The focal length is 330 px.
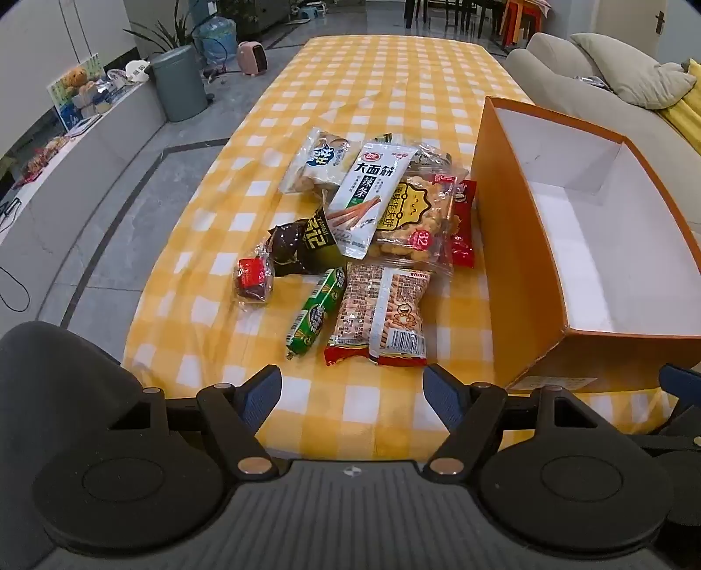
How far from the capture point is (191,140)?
1.264 metres

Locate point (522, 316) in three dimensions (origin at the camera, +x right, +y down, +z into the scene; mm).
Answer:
(117, 17, 203)

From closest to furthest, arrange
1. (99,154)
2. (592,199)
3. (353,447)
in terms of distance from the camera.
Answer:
(353,447)
(592,199)
(99,154)

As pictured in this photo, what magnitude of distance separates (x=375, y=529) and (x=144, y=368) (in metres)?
0.289

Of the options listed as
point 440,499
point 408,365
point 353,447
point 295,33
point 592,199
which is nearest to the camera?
point 440,499

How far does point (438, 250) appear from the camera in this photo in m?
0.268

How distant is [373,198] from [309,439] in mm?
215

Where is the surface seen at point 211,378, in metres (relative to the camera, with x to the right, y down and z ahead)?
(-0.121, 0.074, 0.253)

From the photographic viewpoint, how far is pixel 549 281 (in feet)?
0.553

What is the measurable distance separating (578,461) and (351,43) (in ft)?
3.471

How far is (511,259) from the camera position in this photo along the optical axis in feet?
0.760

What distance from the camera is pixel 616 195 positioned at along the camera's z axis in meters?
0.315

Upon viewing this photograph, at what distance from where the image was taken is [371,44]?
0.757 metres

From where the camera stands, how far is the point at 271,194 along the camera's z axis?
380 millimetres

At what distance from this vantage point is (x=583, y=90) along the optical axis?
0.648m

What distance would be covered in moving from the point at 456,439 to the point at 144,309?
1.101 ft

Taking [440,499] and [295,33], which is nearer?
[440,499]

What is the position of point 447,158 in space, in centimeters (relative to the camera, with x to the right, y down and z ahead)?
(11.9, -16.8, 37.5)

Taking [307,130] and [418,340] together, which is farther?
[307,130]

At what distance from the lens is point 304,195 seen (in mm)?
372

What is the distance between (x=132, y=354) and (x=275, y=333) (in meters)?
0.153

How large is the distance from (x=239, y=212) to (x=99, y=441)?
0.346 meters
